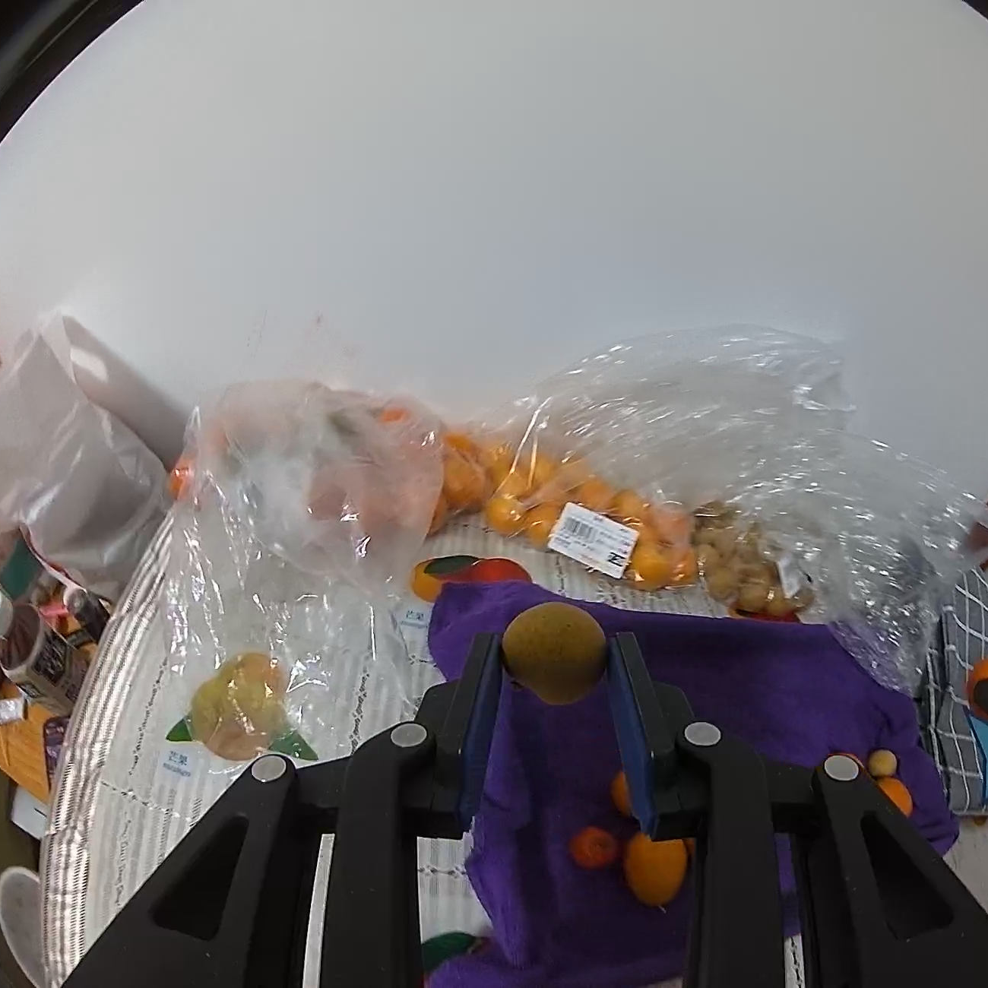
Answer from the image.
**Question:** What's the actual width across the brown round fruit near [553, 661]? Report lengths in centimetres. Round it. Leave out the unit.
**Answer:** 3

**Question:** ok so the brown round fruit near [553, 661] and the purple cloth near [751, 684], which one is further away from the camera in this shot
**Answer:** purple cloth

